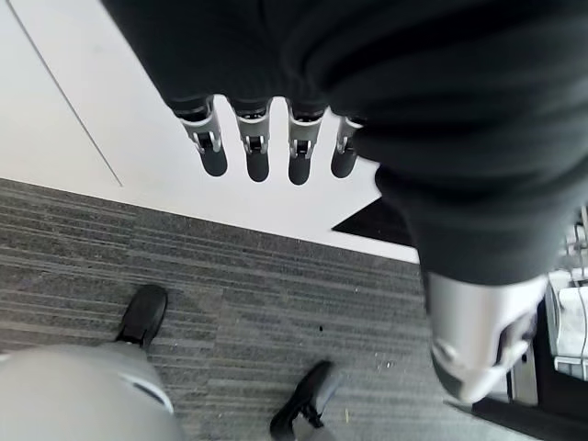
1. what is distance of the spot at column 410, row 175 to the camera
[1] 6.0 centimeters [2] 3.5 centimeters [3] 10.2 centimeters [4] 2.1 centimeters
1
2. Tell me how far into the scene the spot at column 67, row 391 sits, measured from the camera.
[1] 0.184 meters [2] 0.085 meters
1
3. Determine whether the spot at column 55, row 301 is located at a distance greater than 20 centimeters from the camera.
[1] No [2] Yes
2
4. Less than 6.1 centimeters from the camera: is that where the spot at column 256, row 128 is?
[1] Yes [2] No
2
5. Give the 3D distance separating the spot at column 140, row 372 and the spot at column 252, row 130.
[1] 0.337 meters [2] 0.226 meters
2
